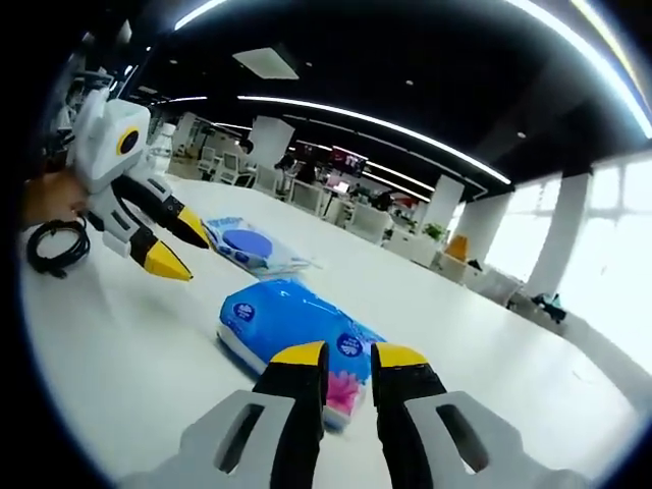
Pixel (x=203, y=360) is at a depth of 5.1in.
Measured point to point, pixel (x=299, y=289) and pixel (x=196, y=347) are 4.2in apart.
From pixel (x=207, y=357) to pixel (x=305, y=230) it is 22.5in.
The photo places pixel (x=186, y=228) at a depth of 7.0in.
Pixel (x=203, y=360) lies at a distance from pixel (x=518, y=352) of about 25.2in.
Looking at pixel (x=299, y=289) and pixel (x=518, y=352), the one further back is pixel (x=518, y=352).
